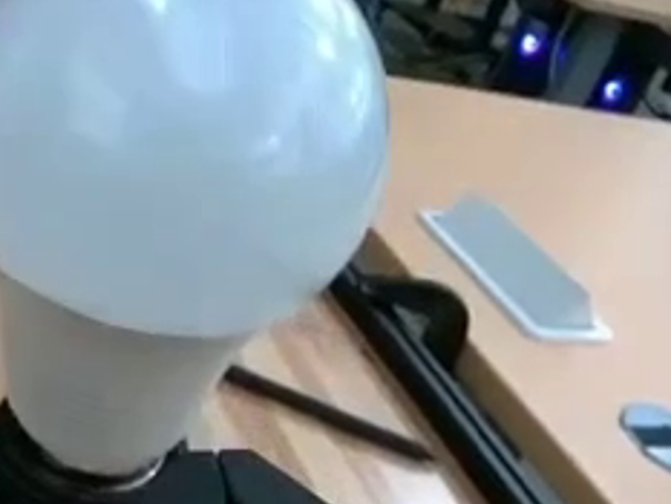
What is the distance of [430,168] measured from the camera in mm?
963

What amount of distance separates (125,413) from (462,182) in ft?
2.78

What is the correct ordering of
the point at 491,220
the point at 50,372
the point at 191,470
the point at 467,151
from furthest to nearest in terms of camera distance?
1. the point at 467,151
2. the point at 491,220
3. the point at 50,372
4. the point at 191,470

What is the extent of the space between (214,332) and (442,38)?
13.096 feet

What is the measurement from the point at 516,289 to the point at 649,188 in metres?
0.45

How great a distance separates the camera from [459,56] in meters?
3.88

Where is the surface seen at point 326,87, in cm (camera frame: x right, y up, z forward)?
(-0.1, 1.8, 11.0)

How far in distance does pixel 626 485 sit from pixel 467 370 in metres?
0.13

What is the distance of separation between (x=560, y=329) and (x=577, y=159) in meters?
0.46

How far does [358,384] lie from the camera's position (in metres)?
0.59

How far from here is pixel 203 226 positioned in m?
0.10

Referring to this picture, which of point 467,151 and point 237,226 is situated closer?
point 237,226

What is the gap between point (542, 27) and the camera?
352.6cm

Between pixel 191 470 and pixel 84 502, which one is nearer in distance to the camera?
pixel 191 470

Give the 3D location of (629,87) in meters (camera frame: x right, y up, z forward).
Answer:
(0.919, 0.519, 3.309)

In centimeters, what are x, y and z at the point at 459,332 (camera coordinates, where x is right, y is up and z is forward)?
(8.1, -5.6, 66.9)

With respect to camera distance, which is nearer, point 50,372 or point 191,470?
point 191,470

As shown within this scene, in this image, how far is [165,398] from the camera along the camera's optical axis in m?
0.13

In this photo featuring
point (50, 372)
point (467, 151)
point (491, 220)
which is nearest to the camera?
point (50, 372)

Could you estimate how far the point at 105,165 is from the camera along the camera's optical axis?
0.333ft

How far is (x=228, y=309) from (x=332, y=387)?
18.79 inches

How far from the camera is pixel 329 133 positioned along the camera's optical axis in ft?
0.36

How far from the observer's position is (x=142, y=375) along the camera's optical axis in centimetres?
12.1
